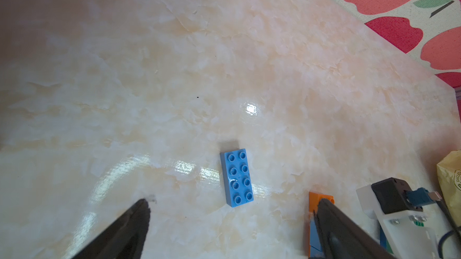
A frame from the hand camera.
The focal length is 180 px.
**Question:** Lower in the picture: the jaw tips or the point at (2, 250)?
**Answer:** the point at (2, 250)

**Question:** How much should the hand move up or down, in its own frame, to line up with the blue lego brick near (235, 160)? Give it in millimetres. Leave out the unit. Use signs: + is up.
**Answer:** -75

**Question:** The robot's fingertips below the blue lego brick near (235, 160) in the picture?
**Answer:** yes

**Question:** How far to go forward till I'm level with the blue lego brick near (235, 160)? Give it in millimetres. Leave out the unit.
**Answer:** 116

